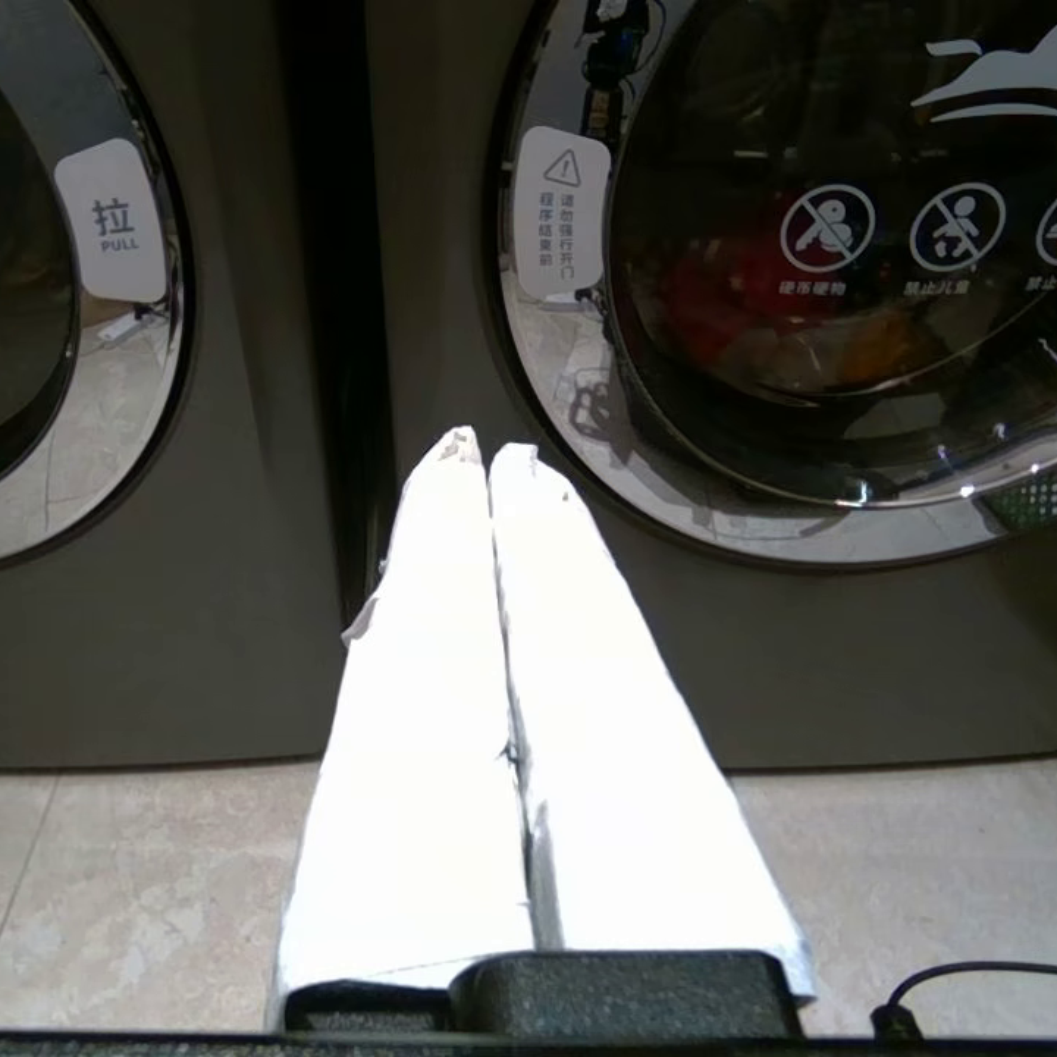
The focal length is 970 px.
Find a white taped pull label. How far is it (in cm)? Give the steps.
Position in the image: (564, 163)
Edges: (553, 296), (564, 132)
Size in the image = sqrt((564 - 553)^2 + (296 - 132)^2) = 164 px
Real size ≈ 9.7 cm
Depth = focal length * real size / size in the image = 970 * 9.7 / 164 = 57.4 cm
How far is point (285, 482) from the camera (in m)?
0.758
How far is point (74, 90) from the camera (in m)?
0.551
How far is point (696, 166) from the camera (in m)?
0.564
